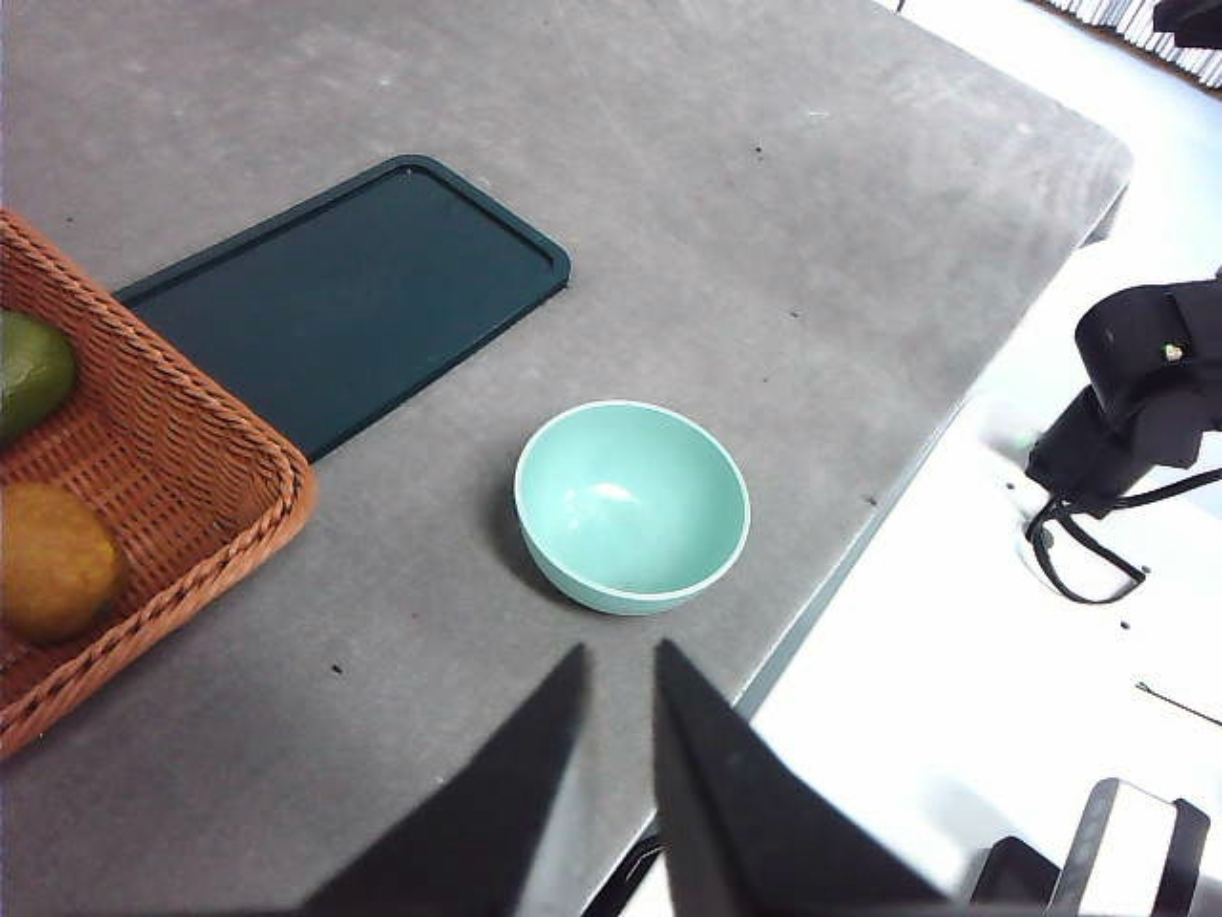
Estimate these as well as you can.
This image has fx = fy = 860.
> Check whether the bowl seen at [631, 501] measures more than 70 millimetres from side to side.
Yes.
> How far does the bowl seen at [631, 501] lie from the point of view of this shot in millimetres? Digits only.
491
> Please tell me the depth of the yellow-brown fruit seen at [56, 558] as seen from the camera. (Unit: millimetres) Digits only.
355
